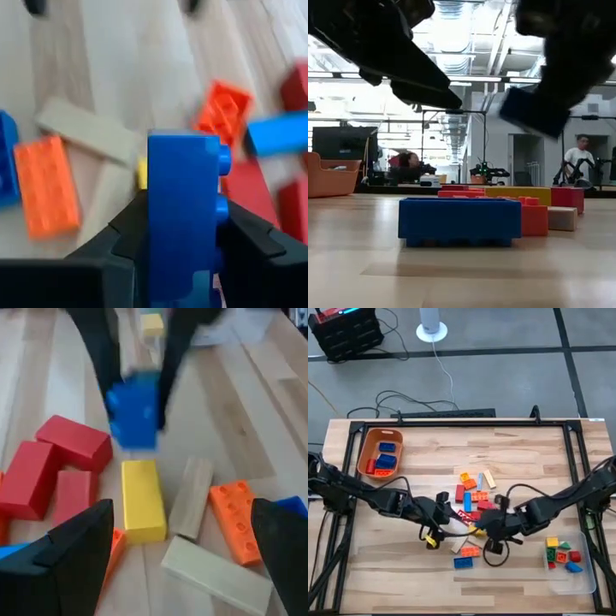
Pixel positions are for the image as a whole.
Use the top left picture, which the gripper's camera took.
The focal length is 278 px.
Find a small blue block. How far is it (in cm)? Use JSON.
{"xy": [184, 201], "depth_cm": 7.8}
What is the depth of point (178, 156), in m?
0.076
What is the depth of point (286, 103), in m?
0.216
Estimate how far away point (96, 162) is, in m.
0.203
